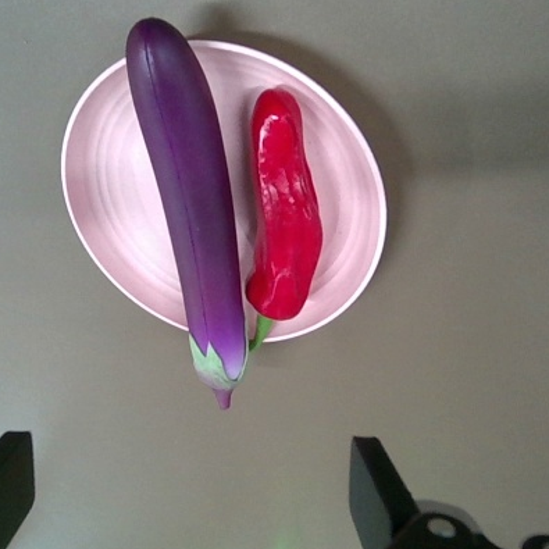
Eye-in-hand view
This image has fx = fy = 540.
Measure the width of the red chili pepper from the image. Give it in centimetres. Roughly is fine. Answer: 3
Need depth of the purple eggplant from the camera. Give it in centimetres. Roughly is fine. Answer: 28
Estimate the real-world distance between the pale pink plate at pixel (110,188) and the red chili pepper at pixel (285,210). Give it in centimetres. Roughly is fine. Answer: 13
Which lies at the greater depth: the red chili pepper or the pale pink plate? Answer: pale pink plate
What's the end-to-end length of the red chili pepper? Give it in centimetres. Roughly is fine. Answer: 13
